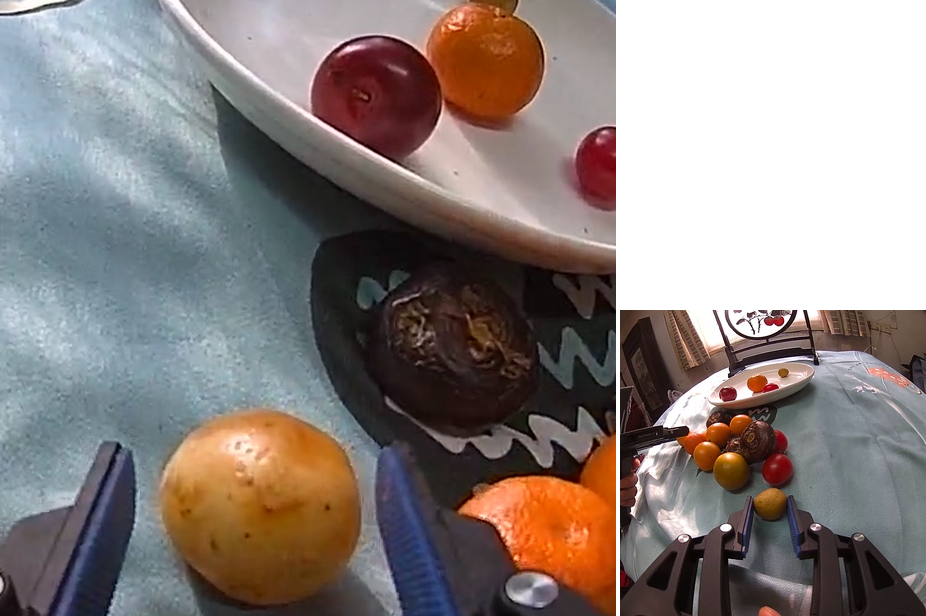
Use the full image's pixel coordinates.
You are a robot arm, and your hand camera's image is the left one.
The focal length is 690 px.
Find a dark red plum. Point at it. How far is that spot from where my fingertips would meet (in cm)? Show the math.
Where the fingertips would meet: at (253, 462), depth: about 13.1 cm
Dark red plum: at (376, 95), depth: about 19.1 cm
Ahead = object depth - fingertip depth = 19.1 - 13.1 = 6.0 cm
Right of the fingertips: about 3.5 cm
Down from the fingertips: about -8.9 cm
Distance = sqrt(ahead^2 + right^2 + down^2) = sqrt(6.0^2 + 3.5^2 + (-8.9)^2) = 11.3 cm
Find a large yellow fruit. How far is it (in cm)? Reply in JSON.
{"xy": [261, 506], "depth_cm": 11.1}
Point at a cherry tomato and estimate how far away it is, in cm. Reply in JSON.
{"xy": [612, 165], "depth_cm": 22.5}
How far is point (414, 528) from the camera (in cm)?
9.7
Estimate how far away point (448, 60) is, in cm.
23.7
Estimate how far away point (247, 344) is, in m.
0.171
